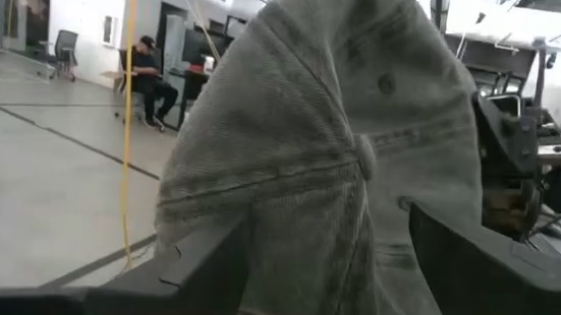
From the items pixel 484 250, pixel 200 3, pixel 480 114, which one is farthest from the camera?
pixel 200 3

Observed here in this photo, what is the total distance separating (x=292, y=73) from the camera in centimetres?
10.9

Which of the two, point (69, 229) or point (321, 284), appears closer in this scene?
point (321, 284)

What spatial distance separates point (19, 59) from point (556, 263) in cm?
686.9

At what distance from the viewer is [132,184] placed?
3058 millimetres

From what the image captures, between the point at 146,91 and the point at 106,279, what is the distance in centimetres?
353.9

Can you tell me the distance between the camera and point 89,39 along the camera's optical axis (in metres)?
5.501

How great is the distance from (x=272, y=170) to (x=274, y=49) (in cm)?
4.2

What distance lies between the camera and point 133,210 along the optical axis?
263.3cm

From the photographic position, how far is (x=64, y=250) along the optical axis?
200.8cm

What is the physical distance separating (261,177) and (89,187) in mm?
3144

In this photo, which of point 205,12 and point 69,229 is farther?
point 205,12

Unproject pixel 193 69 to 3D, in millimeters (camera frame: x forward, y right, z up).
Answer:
(4632, -1197, 1224)

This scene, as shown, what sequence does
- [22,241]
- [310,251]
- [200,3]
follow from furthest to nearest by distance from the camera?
1. [200,3]
2. [22,241]
3. [310,251]

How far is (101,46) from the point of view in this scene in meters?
5.537

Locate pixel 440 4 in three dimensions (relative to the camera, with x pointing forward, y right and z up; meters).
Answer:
(3.527, 1.772, 1.698)

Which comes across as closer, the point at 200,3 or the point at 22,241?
the point at 22,241

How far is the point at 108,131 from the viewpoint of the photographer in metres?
4.225

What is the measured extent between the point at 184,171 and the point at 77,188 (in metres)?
3.108

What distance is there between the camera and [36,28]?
5.187 metres

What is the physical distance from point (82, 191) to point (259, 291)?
3.058m

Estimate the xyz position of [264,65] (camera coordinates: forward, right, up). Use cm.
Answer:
(11.1, -0.5, 3.1)

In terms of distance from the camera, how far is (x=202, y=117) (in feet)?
0.360
